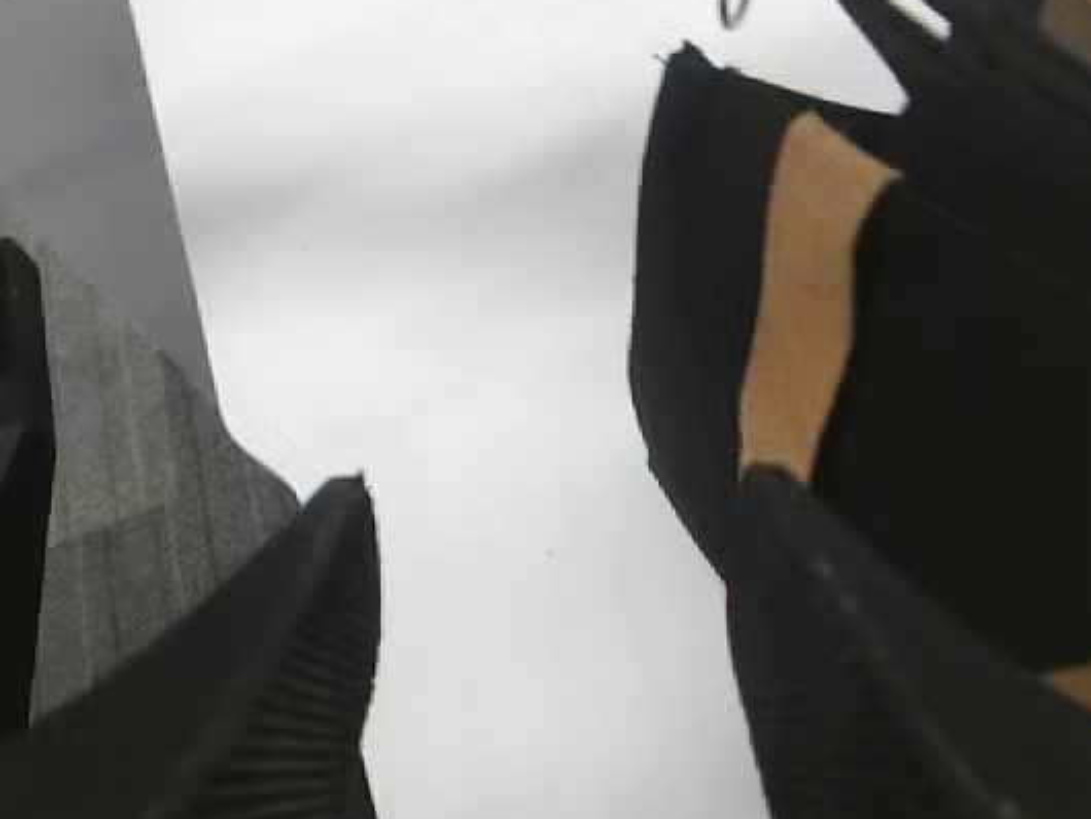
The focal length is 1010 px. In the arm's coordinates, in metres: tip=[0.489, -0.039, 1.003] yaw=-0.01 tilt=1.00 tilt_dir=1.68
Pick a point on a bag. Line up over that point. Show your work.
Bag: at (1013, 385)
Where the gripper would land: (685, 816)
Offset right in the picture ≈ 0.081 m
Offset up in the picture ≈ 0.058 m
Picture right, in the arm's axes = (cos(yaw), sin(yaw)) = (cos(-0.01), sin(-0.01)) = (1.000, -0.010)
Picture up, in the arm's axes = (-sin(yaw), cos(yaw)) = (0.010, 1.000)
Move = offset right · picture right + offset up · picture up = 0.081 · (1.000, -0.010) + 0.058 · (0.010, 1.000) = (0.082, 0.057) m
Target = tip + move = (0.489, -0.039) + (0.082, 0.057) = (0.571, 0.018) m
Length of the move = √(0.082² + 0.057²) = 0.100 m
Already lined up (within 0.02 m)? 0.100 ≥ 0.02, so no
